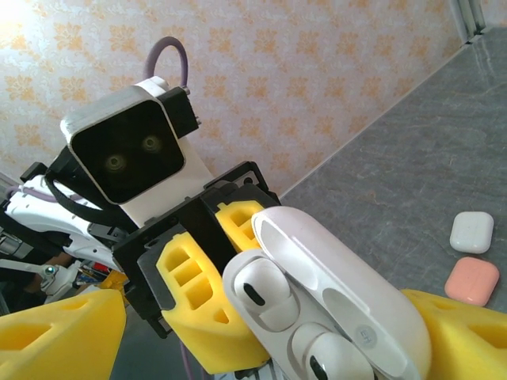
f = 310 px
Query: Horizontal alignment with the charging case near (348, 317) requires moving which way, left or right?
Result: Right.
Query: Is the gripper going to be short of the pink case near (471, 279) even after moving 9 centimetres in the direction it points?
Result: Yes.
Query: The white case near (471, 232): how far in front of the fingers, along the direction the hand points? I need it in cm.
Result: 26.3 centimetres.
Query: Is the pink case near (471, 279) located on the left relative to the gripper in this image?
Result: No.
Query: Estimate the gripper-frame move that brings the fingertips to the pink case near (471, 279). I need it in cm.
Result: 25.4 centimetres right, then 18.5 centimetres down, then 21.0 centimetres forward.
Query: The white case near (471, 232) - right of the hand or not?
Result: Yes.
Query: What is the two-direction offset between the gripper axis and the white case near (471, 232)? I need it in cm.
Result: 27.8 centimetres right, then 15.4 centimetres down.
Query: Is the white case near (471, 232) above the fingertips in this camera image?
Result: Yes.
